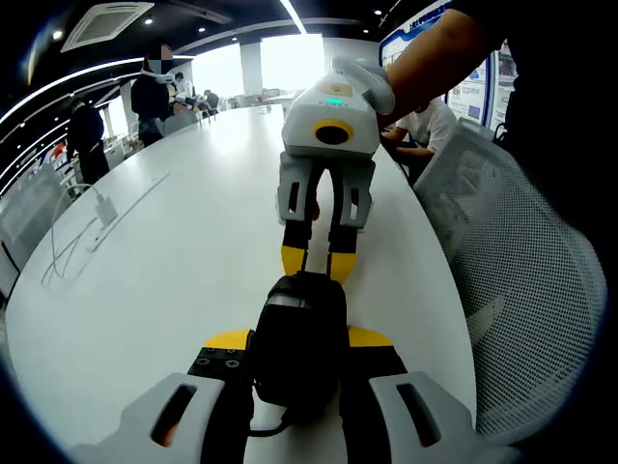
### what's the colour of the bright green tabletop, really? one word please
white

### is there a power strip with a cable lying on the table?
yes, on the left side

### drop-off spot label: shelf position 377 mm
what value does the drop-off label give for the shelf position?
the label gives a shelf position of 377 mm.

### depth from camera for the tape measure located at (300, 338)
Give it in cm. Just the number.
8.1

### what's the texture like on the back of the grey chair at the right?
it's a mesh covered in lots of tiny holes.

